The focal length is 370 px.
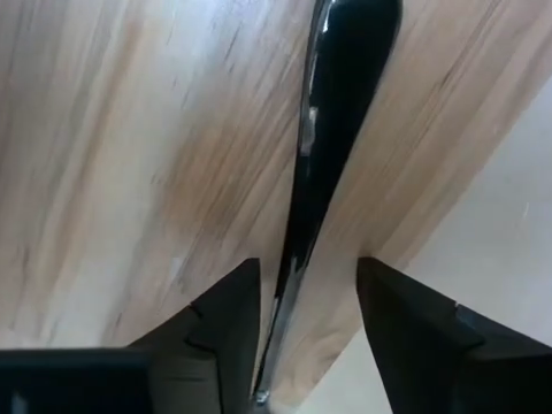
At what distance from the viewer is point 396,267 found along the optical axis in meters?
0.104

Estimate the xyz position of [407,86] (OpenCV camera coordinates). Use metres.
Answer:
(0.031, -0.028, 0.087)

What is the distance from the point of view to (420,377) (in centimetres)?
7.0

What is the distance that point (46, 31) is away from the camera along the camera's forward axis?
0.094m

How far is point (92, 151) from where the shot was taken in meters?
0.104

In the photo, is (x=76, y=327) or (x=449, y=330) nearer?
(x=449, y=330)

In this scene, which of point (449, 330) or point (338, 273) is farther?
point (338, 273)

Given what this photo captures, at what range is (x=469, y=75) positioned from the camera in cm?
8.4

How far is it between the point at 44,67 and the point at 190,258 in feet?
0.212

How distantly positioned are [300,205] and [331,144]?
18mm

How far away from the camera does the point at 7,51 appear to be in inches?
3.82

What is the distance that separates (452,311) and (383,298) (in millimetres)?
17

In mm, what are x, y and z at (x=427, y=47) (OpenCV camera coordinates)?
(34, -36, 84)

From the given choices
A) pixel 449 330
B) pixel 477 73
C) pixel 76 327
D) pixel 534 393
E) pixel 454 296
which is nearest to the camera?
pixel 534 393

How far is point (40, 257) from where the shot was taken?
4.75 inches

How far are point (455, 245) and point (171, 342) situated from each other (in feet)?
0.253

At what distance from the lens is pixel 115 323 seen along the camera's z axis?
0.127 meters

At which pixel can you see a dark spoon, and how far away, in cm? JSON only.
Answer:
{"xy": [324, 138], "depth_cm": 9.2}
